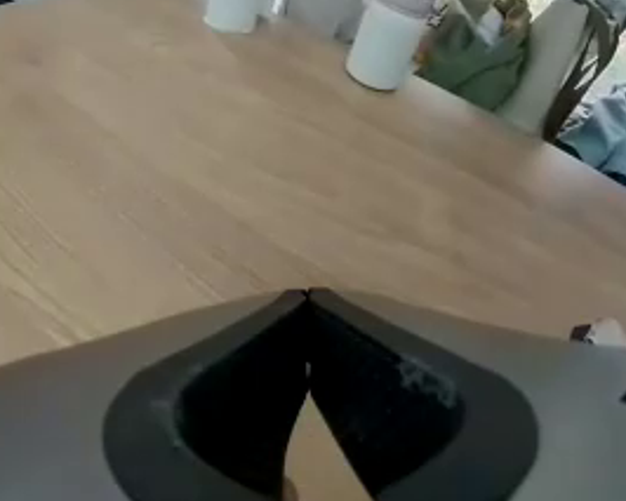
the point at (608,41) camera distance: 369 millimetres.
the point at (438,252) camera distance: 246 millimetres.
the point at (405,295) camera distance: 219 millimetres.
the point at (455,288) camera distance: 232 millimetres.
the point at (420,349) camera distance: 84 millimetres.
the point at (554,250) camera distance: 283 millimetres.
